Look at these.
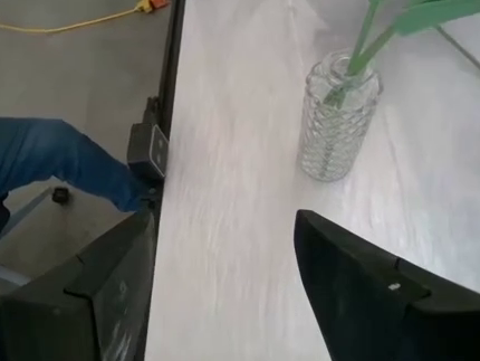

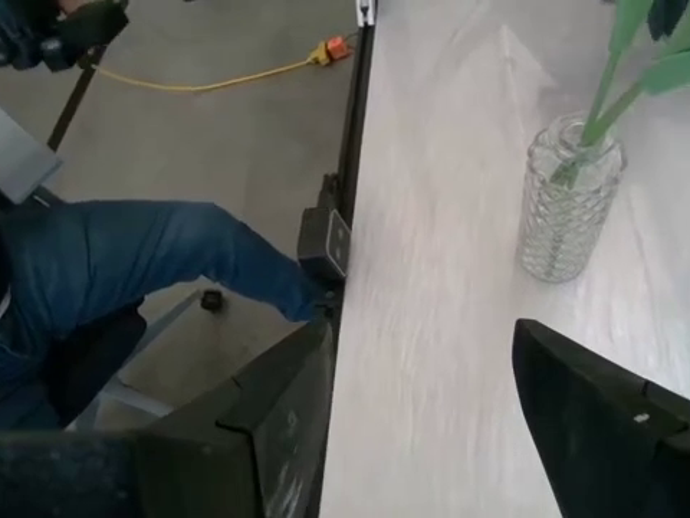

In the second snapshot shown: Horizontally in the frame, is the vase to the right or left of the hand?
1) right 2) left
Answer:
1
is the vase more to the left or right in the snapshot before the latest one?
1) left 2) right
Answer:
2
